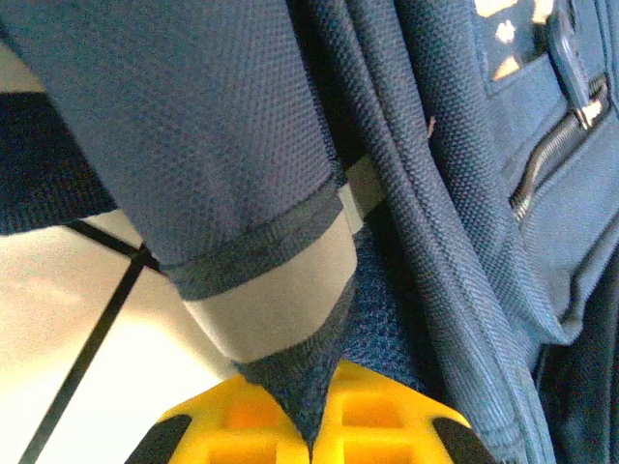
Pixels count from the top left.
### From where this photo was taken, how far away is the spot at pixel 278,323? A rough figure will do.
~7 centimetres.

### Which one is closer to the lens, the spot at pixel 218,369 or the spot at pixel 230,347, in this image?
The spot at pixel 230,347.

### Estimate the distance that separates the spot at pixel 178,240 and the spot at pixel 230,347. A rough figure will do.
~2 centimetres.

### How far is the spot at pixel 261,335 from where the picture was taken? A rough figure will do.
~7 centimetres.

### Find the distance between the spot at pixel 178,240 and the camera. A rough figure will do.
~6 centimetres.

